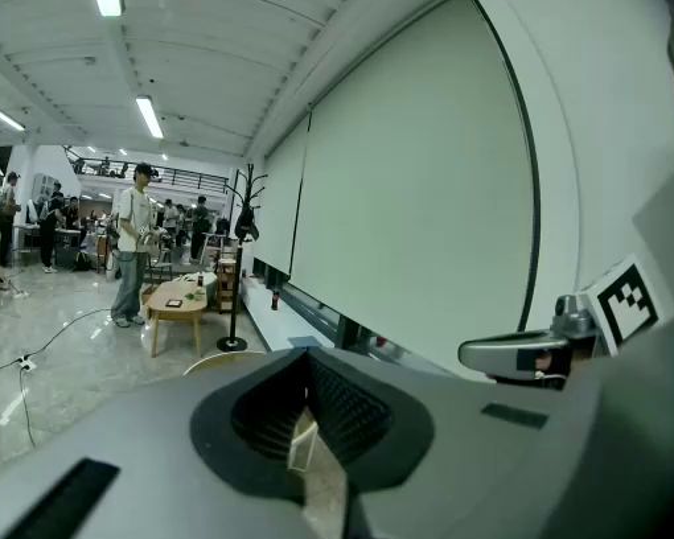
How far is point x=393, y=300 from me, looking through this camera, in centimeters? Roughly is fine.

~96 cm

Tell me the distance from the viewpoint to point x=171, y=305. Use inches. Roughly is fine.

~49 in

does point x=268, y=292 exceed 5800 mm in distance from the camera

no

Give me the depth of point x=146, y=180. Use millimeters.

~1337 mm

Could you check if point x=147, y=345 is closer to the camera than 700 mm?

no

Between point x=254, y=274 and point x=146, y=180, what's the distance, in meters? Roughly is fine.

~2.29 m

